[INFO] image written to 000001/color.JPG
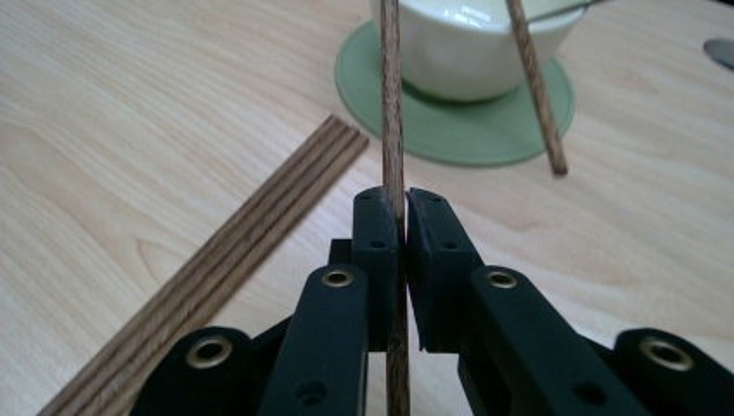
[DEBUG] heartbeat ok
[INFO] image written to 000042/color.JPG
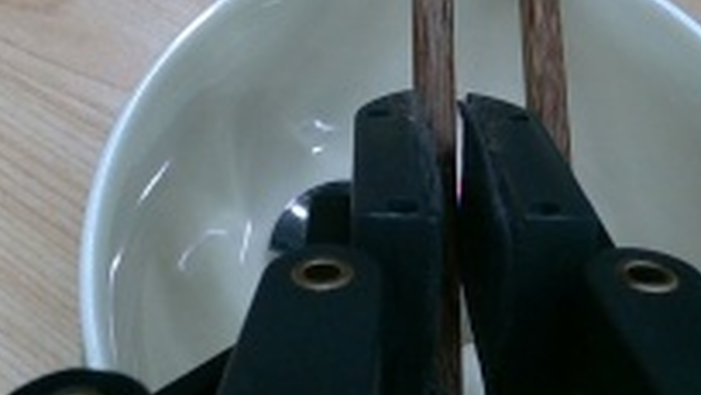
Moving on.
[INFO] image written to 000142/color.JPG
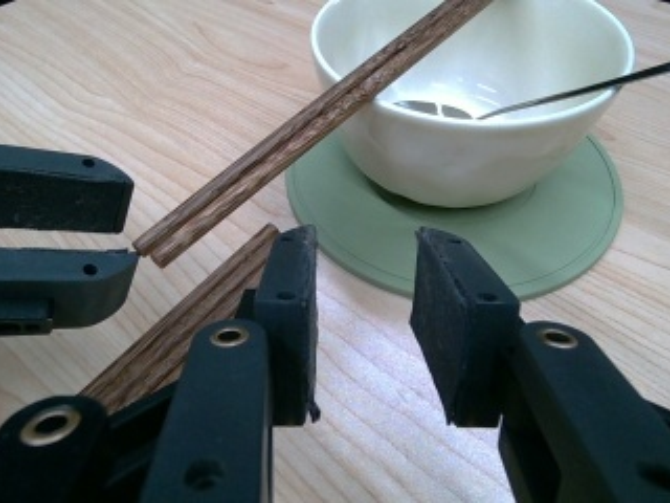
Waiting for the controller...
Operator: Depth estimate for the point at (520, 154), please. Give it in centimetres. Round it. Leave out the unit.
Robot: 15
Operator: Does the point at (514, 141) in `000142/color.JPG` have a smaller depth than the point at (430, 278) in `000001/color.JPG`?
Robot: No.
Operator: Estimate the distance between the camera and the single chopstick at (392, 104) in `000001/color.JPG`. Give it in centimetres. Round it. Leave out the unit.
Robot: 12
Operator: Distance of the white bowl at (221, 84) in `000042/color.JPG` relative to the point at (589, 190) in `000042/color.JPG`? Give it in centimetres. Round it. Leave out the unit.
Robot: 8
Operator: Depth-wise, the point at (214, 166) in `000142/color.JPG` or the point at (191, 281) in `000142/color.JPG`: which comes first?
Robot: point at (191, 281) in `000142/color.JPG`
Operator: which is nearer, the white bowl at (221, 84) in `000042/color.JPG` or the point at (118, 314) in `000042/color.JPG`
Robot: point at (118, 314) in `000042/color.JPG`
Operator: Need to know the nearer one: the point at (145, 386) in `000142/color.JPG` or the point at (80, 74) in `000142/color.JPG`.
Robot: point at (145, 386) in `000142/color.JPG`
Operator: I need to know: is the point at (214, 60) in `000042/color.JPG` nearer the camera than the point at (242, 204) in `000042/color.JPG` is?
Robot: Yes.
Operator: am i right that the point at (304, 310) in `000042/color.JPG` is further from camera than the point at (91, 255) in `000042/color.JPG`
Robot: No.
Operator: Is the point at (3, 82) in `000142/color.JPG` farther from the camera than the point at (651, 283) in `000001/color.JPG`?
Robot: Yes.
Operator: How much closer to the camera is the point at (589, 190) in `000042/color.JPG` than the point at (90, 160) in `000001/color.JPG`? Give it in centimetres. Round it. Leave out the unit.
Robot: 3
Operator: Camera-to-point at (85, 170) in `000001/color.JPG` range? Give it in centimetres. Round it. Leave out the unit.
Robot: 20
